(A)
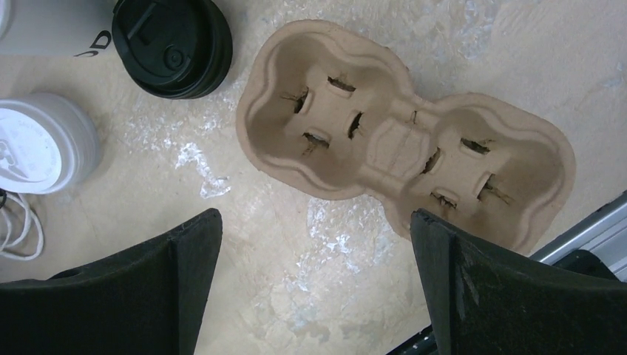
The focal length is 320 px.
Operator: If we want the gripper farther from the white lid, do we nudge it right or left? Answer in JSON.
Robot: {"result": "right"}
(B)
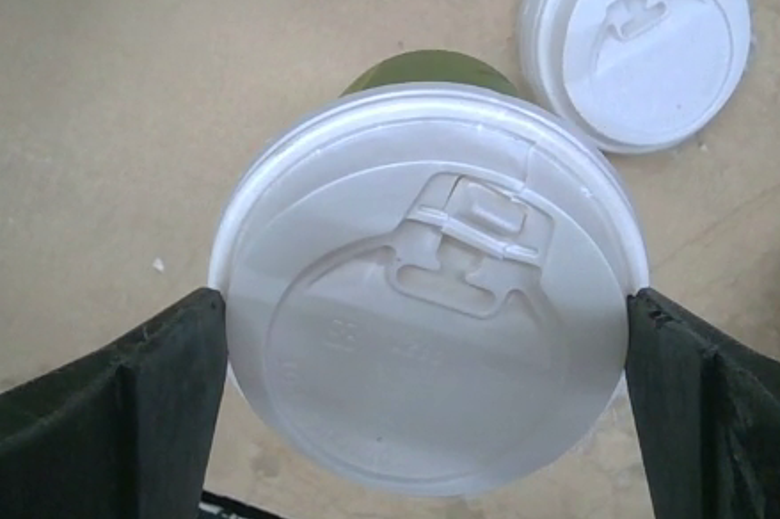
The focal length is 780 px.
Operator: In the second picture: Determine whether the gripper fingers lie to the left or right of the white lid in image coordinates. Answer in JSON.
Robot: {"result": "left"}
